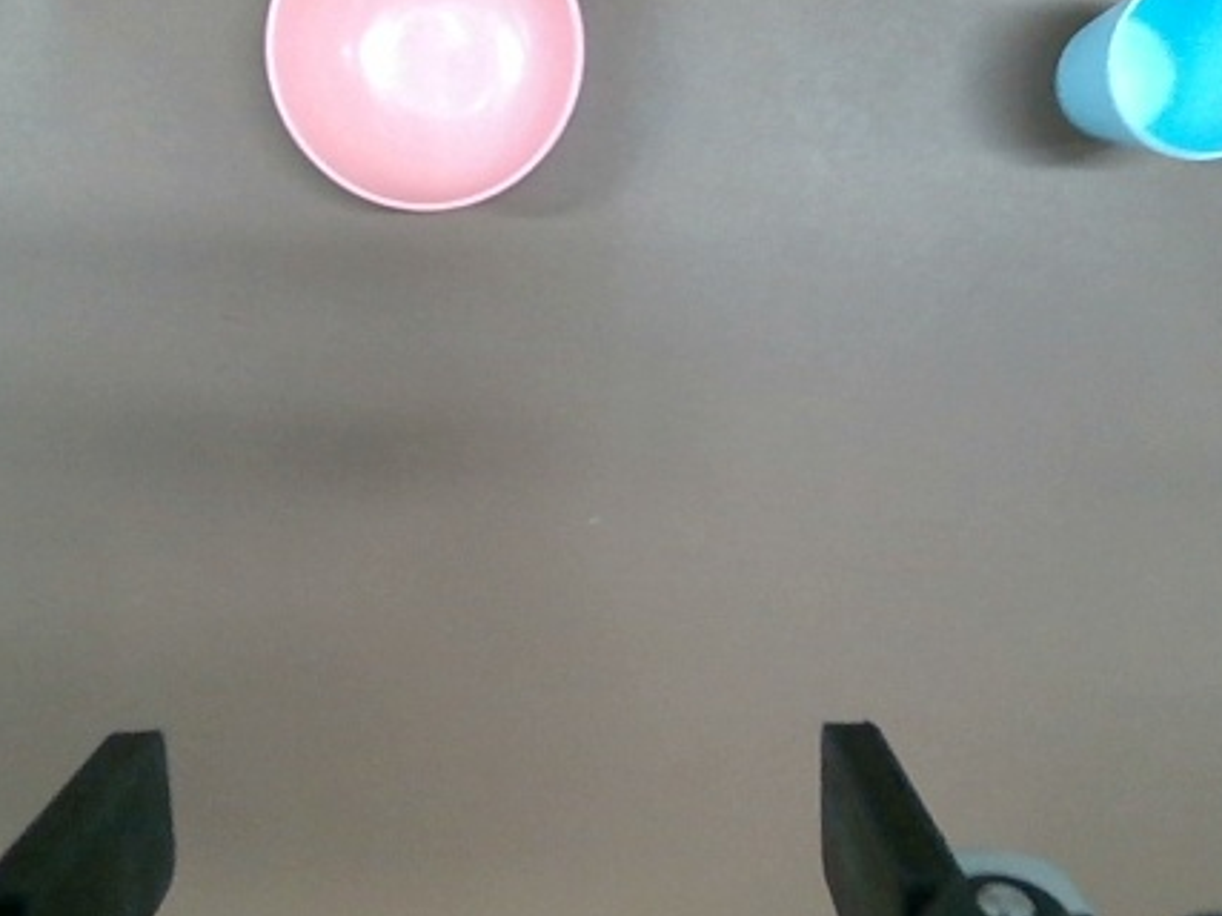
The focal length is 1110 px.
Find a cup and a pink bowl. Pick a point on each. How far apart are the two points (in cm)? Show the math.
Cup: pixel (1191, 67), depth ≈ 48.7 cm
Pink bowl: pixel (424, 15), depth ≈ 49.7 cm
Gap in the image plane ≈ 34.1 cm
Depth gap = 49.7 − 48.7 = 1.0 cm
Distance = √(gap in the image plane² + depth gap²) = √(34.1² + 1.0²) = 34.1 cm
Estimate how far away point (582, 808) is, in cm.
56.8
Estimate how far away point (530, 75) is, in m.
0.493
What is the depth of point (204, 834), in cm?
57.9
